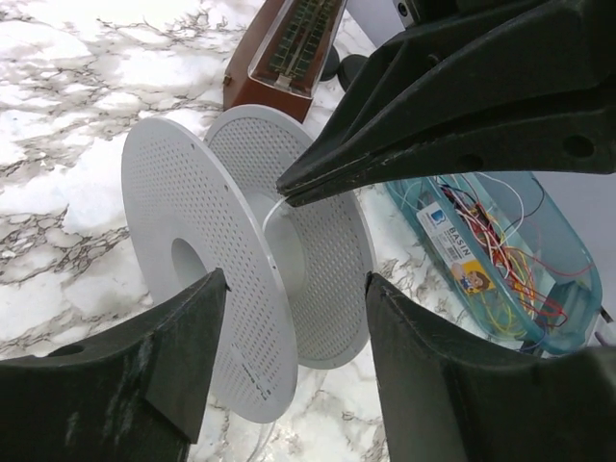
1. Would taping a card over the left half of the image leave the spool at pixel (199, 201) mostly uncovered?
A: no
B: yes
A
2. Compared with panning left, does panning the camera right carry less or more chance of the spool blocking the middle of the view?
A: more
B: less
B
